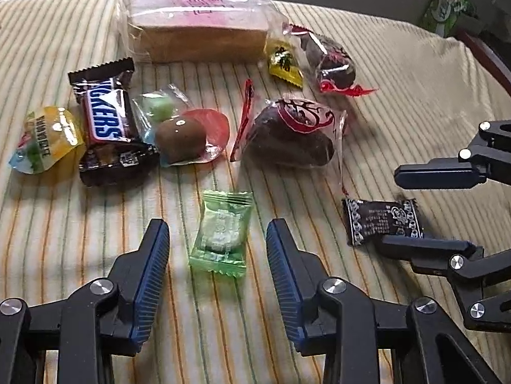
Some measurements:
width of the green candy at [222, 239]? Round it.
Answer: ~2 centimeters
